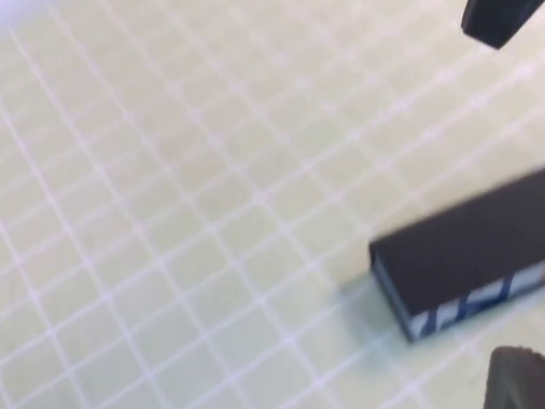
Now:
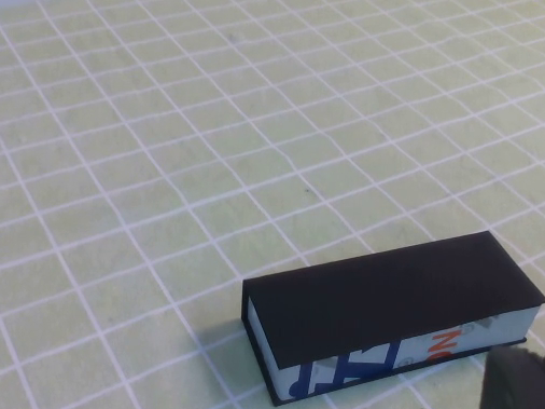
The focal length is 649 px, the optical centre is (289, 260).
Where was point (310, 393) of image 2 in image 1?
[438, 329]
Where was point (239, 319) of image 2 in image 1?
[368, 268]
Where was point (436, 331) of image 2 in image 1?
[543, 259]
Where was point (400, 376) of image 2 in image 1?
[515, 299]
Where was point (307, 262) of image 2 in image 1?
[422, 204]
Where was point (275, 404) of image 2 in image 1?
[410, 341]
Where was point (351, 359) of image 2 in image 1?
[471, 297]
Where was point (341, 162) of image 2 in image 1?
[439, 85]
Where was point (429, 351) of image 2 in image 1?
[540, 275]
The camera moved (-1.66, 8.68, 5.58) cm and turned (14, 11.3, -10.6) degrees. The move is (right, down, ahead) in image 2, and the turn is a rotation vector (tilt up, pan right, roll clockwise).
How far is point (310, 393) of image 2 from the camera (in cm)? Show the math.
In image 1: (438, 329)
Lens distortion: small
Corrected for the turn = (438, 329) rotated by (-14, -11.3, 10.6) degrees = (282, 509)
Disparity in y = 509 - 393 = 116 px
Pixels from centre = 509 - 260 = 249 px
Depth = (focal length · move down - pixels from centre · move ahead) / disparity = (649 · 8.68 - 249 · 5.58) / 116 = (5633.32 - 1389.42) / 116 = 4243.9 / 116 = 36.6 cm
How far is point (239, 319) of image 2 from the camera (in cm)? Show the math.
In image 1: (368, 268)
Lens distortion: small
Corrected for the turn = (368, 268) rotated by (-14, -11.3, 10.6) degrees = (222, 433)
Disparity in y = 433 - 319 = 114 px
Pixels from centre = 433 - 260 = 173 px
Depth = (focal length · move down - pixels from centre · move ahead) / disparity = (649 · 8.68 - 173 · 5.58) / 114 = (5633.32 - 965.34) / 114 = 4667.98 / 114 = 40.9 cm
